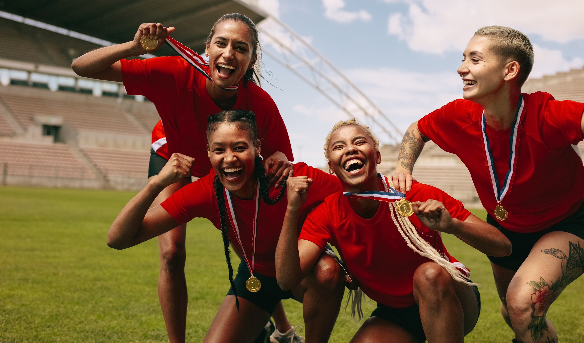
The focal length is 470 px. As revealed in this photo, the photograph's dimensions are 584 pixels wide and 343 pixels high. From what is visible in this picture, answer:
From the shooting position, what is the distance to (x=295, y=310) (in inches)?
189

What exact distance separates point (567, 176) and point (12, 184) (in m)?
30.0

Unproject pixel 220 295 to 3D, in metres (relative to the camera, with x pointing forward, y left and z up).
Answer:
(5.16, 0.80, -1.38)

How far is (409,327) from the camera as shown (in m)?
2.90

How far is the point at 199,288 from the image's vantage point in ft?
17.9

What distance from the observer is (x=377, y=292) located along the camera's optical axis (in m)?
2.89

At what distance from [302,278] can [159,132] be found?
6.66 feet

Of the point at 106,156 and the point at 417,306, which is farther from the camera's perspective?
the point at 106,156

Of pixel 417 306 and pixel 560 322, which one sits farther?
pixel 560 322

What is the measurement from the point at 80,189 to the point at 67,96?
42.6 feet

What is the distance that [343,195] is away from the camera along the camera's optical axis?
277cm

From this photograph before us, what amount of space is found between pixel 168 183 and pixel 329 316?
4.15ft

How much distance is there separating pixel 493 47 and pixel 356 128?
94cm

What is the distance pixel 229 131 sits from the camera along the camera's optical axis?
286 centimetres

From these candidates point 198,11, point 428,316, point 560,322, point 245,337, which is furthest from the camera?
point 198,11

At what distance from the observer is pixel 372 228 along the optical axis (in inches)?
109

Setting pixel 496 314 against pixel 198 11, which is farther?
pixel 198 11

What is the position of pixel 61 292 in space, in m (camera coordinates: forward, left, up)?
(4.93, 2.44, -1.28)

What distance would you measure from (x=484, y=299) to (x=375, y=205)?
136 inches

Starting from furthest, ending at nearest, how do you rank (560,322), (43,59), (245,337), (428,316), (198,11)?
(43,59) > (198,11) > (560,322) > (245,337) > (428,316)

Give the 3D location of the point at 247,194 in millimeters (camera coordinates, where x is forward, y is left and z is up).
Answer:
(3086, 295, -156)

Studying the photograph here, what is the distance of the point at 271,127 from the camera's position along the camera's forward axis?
3305mm

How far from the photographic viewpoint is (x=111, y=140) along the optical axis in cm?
3497
